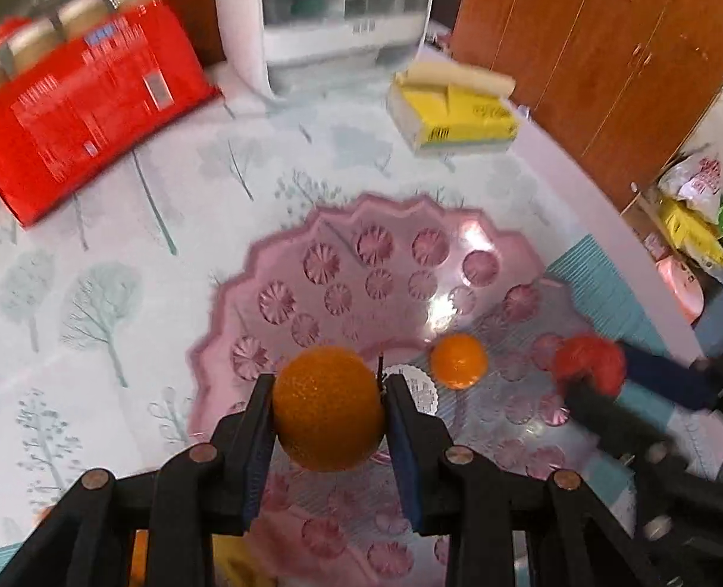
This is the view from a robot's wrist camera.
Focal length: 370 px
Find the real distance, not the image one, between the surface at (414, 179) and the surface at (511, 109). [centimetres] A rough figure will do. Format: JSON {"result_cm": 25}
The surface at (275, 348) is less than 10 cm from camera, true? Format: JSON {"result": false}
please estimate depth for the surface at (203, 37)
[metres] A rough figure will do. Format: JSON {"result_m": 0.39}
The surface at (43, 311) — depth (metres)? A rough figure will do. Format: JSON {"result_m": 0.25}
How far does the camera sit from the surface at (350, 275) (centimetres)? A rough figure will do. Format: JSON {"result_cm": 27}
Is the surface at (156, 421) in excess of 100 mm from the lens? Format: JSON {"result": true}
